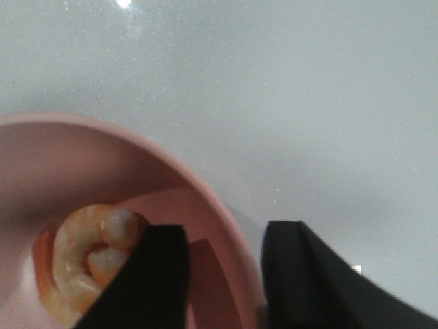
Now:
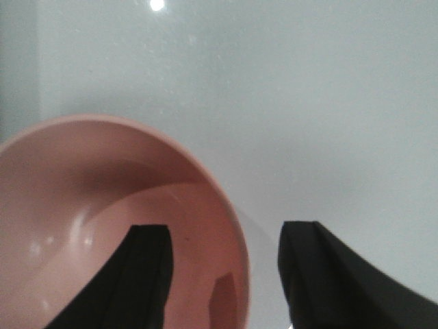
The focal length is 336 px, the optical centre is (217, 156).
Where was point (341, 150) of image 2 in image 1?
[335, 145]
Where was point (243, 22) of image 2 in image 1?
out of view
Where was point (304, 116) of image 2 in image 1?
[284, 106]
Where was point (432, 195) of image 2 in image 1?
out of view
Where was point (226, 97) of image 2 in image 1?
[182, 93]
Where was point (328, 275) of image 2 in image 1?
on the gripper
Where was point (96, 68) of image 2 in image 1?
[8, 72]
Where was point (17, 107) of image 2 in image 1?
out of view
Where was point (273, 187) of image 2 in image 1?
[254, 202]
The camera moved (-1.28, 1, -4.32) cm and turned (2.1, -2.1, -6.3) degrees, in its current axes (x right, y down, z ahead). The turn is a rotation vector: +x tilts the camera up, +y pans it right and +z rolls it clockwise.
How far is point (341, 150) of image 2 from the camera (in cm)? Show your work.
Same point in image 1: (335, 145)
Lens distortion: small
Corrected for the turn = (335, 145) rotated by (-2.1, 2.1, 6.3) degrees = (349, 171)
Parallax in y = 171 − 150 = 21 px
Pixels from centre = 171 − 156 = 15 px
Depth = (focal length × move down − pixels from centre × move ahead) / parallax = (336 × 1 − 15 × (-4.32)) / 21 = (336 − (-64.8)) / 21 = 400.8 / 21 = 19.1 cm
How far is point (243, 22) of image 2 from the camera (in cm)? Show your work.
Same point in image 1: out of view, so can't triangulate
Estimated depth ≈ 19.5 cm
